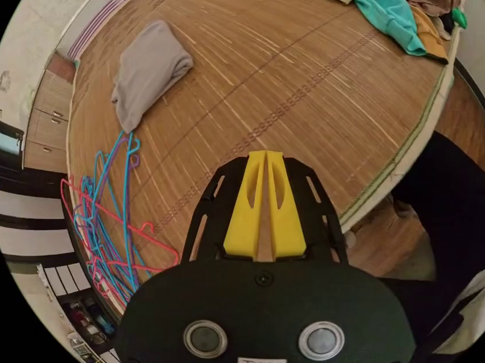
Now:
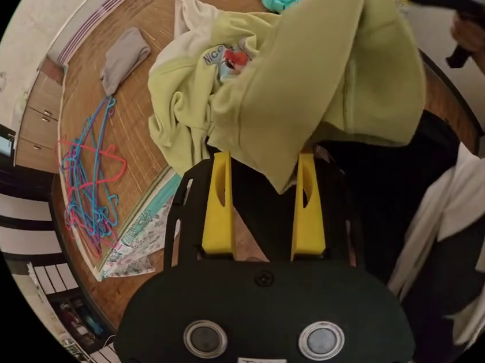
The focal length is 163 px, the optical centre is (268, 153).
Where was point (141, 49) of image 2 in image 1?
[176, 62]
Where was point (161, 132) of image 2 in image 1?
hidden
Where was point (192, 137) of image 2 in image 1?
hidden
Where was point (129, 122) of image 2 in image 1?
[170, 192]
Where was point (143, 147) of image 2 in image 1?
hidden
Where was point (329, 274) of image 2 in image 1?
on the gripper
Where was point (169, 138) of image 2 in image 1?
hidden
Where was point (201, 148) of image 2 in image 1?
hidden
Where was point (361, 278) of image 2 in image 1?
on the gripper
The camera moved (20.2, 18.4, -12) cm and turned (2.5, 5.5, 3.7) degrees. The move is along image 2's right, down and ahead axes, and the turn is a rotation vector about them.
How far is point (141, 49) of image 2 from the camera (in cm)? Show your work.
In image 1: (176, 62)
Lens distortion: too large to triangulate
Depth by eye ≈ 38.1 cm
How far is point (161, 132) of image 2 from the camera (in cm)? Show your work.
In image 1: hidden, so can't triangulate
Depth by eye ≈ 25.7 cm
